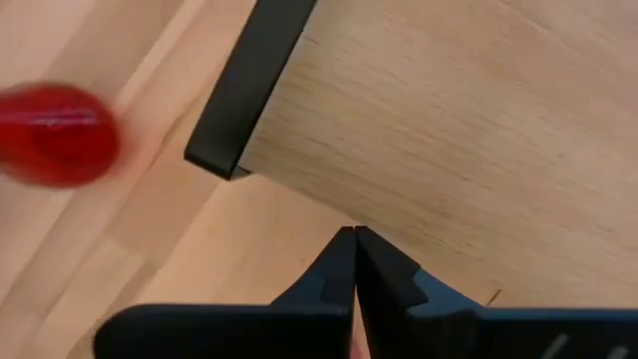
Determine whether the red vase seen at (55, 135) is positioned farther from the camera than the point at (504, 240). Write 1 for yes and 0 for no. 1
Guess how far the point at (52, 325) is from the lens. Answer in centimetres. 23 centimetres
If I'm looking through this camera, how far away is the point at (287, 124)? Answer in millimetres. 99 millimetres
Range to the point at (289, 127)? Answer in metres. 0.10 metres
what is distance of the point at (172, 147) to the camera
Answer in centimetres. 24 centimetres
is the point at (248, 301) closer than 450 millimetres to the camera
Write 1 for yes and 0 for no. 1
